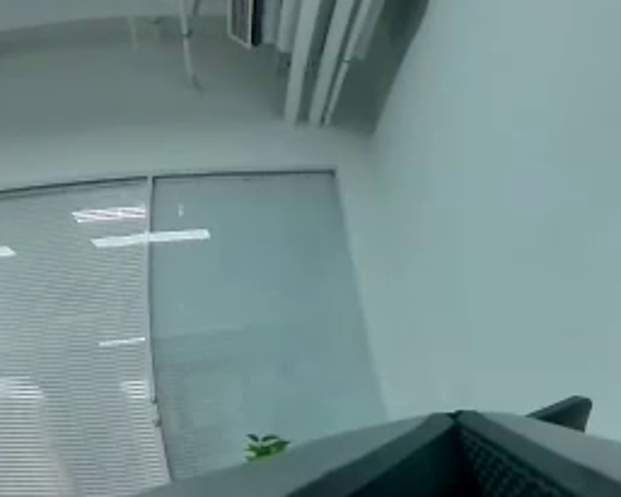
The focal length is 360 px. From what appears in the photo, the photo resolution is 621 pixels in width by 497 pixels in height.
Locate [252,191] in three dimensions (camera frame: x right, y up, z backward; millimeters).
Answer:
(-346, 331, -2225)

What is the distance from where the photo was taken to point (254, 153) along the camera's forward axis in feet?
7.59

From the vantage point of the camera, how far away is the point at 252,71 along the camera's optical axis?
255.3 centimetres

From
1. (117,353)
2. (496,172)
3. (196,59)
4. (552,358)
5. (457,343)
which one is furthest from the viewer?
(196,59)

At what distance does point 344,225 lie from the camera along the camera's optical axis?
2202 mm

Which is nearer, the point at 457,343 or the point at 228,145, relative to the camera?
the point at 457,343

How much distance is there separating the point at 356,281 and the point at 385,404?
696 millimetres

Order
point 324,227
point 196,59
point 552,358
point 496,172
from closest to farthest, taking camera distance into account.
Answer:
point 552,358 → point 496,172 → point 324,227 → point 196,59

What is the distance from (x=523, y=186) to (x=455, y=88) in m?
0.60

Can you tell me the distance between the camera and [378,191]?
2.30 meters

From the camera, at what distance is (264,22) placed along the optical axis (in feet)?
6.13

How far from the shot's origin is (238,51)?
8.508 ft

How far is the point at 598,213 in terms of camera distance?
2.324ft

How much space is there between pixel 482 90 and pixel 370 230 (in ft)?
3.81

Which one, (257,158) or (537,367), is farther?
(257,158)

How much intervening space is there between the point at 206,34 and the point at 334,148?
131.6 cm

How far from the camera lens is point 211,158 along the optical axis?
226.4 centimetres

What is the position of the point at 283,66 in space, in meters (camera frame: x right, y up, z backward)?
(-0.241, 1.276, -2.506)

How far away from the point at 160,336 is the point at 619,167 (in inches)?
79.21

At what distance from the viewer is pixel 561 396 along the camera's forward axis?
854 millimetres

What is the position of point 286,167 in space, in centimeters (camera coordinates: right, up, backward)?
(-15.9, 49.6, -229.3)

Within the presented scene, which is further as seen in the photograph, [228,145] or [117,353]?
[228,145]

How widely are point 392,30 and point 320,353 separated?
200.6 cm
